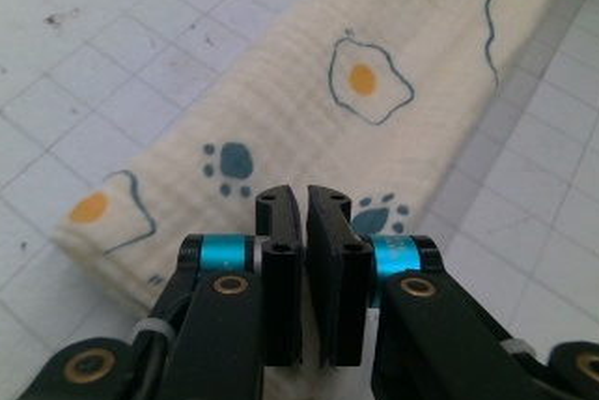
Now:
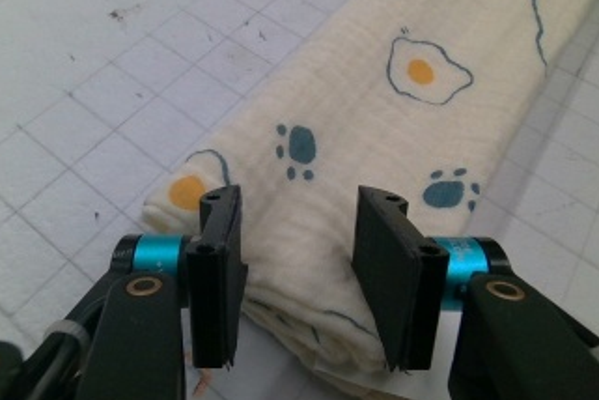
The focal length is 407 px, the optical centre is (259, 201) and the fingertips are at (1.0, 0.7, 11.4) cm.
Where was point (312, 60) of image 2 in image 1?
[243, 73]
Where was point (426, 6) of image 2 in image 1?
[375, 5]
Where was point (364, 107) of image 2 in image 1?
[303, 119]
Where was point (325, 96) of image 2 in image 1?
[259, 109]
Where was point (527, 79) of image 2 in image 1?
[471, 90]
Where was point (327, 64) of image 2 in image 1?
[260, 75]
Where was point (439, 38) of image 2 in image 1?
[386, 41]
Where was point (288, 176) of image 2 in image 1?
[221, 193]
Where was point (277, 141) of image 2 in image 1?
[204, 160]
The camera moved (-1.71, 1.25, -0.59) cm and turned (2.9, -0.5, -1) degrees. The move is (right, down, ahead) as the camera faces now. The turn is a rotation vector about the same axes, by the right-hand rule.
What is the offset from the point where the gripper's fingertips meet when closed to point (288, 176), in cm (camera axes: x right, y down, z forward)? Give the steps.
Match in image 1: (221, 193)
Lens distortion: small
Corrected for the turn = (221, 193) rotated by (-2.9, 0.5, 1) degrees = (225, 213)
Parallax in x = 225 − 288 = -63 px
Pixels from centre = 225 − 259 = -34 px
Depth = (focal length × move right − pixels from centre × move ahead) ÷ parallax = (407 × (-1.71) − (-34) × (-0.59)) ÷ (-63) = (-695.97 − 20.06) ÷ (-63) = -716.03 ÷ (-63) = 11.4 cm
Right of the camera = (x − centre x) × depth ÷ focal length = (288 − 259) × 11.4 ÷ 407 = 0.8 cm
Down from the camera = (y − centre y) × depth ÷ focal length = (176 − 201) × 11.4 ÷ 407 = -0.7 cm
Offset = (right, down, depth) − fingertips = (0.8, -0.7, 11.4) − (1.0, 0.7, 11.4) = (-0.2, -1.4, 0.0) cm
Between the fingers? maybe
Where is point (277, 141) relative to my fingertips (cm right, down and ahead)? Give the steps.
Match in image 1: (204, 160)
Lens distortion: small
Corrected for the turn = (204, 160) rotated by (-2.9, 0.5, 1) degrees = (208, 180)
Parallax in x = 208 − 277 = -69 px
Pixels from centre = 208 − 259 = -51 px
Depth = (focal length × move right − pixels from centre × move ahead) ÷ parallax = (407 × (-1.71) − (-51) × (-0.59)) ÷ (-69) = (-695.97 − 30.09) ÷ (-69) = -726.06 ÷ (-69) = 10.5 cm
Right of the camera = (x − centre x) × depth ÷ focal length = (277 − 259) × 10.5 ÷ 407 = 0.5 cm
Down from the camera = (y − centre y) × depth ÷ focal length = (141 − 201) × 10.5 ÷ 407 = -1.5 cm
Offset = (right, down, depth) − fingertips = (0.5, -1.5, 10.5) − (1.0, 0.7, 11.4) = (-0.5, -2.2, -0.9) cm
Between the fingers? no
